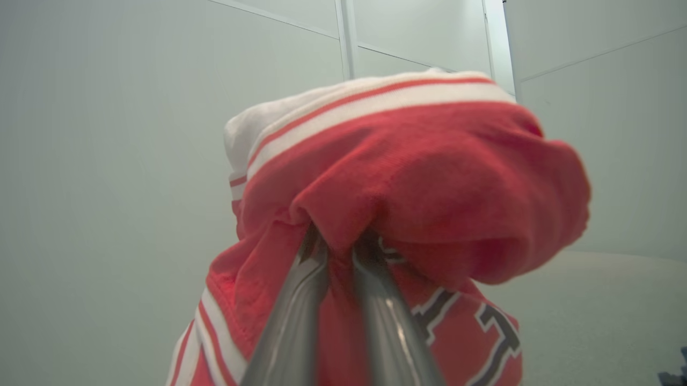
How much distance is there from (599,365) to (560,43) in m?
1.202

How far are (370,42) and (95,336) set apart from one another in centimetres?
101.8

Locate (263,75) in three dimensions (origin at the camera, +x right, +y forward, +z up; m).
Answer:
(-0.198, 0.668, 0.284)

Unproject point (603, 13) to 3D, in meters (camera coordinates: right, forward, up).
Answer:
(0.988, 0.916, 0.657)

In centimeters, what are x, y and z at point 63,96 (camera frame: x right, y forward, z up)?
(-48.9, 43.7, 15.9)

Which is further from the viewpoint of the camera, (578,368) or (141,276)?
(141,276)

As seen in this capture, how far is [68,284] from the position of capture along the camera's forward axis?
17.36 inches

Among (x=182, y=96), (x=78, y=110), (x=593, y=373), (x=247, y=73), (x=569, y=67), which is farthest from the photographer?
(x=569, y=67)

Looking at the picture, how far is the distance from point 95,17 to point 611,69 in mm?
1540

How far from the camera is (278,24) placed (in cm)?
69.1

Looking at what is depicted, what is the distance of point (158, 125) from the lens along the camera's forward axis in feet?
1.736

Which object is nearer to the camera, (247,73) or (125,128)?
(125,128)

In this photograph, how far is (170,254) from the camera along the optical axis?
540 mm

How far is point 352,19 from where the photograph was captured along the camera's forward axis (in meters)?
0.814

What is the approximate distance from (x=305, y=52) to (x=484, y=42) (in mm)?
1064

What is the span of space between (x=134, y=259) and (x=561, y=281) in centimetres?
107.5

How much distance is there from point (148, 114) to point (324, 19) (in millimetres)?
555

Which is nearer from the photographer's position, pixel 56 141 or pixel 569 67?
pixel 56 141

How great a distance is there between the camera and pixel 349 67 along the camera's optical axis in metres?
0.830

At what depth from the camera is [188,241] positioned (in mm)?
561

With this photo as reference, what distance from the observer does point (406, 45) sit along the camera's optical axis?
0.965 m

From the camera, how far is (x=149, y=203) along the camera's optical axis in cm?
51.9

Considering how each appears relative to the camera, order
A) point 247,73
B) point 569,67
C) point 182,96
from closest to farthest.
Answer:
1. point 182,96
2. point 247,73
3. point 569,67
